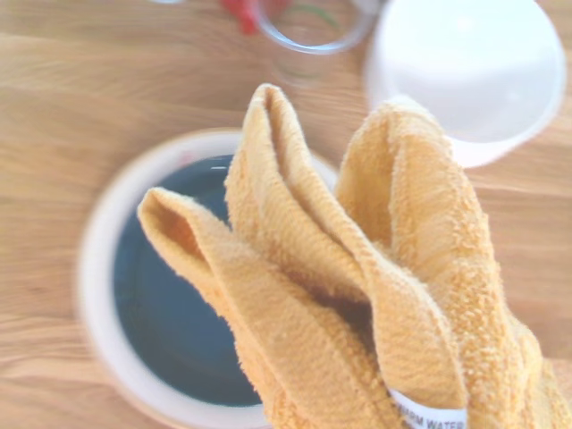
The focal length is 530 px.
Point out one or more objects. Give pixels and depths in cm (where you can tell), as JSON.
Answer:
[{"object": "blue plate", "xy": [171, 312], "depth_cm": 45.0}, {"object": "orange towel", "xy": [357, 277]}]

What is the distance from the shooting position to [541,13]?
47.8 cm

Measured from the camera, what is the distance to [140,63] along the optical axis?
49.8cm

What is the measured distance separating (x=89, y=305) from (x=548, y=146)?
448 millimetres

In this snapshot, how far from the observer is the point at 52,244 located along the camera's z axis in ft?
1.506

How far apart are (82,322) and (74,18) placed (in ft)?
0.907

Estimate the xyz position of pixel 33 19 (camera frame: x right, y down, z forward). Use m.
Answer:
(-0.238, -0.181, 0.493)

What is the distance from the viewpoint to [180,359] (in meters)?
0.441

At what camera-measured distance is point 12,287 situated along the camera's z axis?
0.449 metres

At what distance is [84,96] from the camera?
487 millimetres

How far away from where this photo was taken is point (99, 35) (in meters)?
0.498

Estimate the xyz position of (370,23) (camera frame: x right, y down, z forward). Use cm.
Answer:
(7.5, -19.0, 52.8)

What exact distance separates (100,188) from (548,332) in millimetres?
424

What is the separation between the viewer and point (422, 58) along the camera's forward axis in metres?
0.525

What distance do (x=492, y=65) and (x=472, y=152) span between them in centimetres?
11.6
